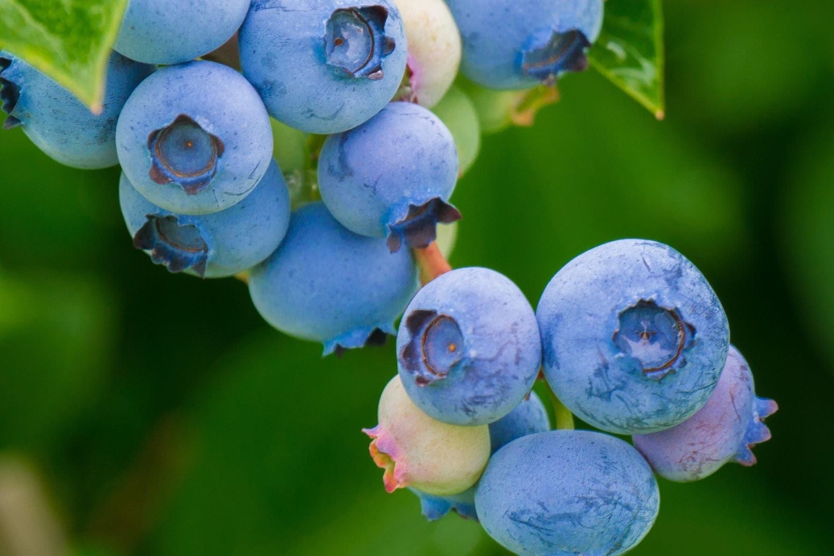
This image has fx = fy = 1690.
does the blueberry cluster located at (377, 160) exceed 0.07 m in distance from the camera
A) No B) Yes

B)

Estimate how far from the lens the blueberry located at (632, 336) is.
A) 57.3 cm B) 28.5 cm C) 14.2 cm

C)

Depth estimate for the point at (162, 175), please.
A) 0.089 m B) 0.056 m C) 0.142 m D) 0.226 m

C)

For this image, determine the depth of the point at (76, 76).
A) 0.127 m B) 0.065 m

A)

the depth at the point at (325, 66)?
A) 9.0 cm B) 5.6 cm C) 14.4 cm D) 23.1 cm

C)

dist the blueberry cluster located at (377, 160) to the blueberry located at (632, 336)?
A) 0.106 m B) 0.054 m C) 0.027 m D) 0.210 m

C)

